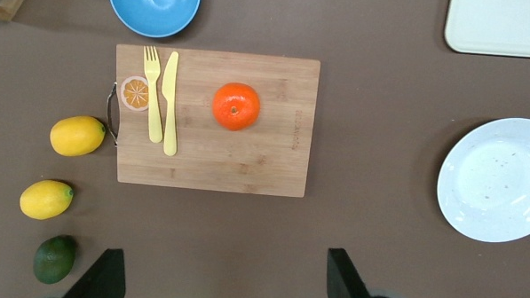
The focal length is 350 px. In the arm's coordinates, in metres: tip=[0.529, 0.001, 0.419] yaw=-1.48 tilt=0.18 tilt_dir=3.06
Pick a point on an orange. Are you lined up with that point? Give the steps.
Orange: pixel (237, 100)
Spot straight below the gripper: (249, 103)
Gap right in the image ≈ -0.019 m
Gap up in the image ≈ 0.005 m
Image right, in the arm's axes = (cos(yaw), sin(yaw)) = (cos(-1.48), sin(-1.48)) = (0.091, -0.996)
Image up, in the arm's axes = (-sin(yaw), cos(yaw)) = (0.996, 0.091)
Move = gap right × image right + gap up × image up = -0.019 × (0.091, -0.996) + 0.005 × (0.996, 0.091) = (0.003, 0.019) m
New position = tip + move = (0.529, 0.001) + (0.003, 0.019) = (0.532, 0.020) m
Length of the move = √(0.003² + 0.019²) = 0.019 m
Lined up (within 0.02 m)? 0.019 < 0.02, so yes
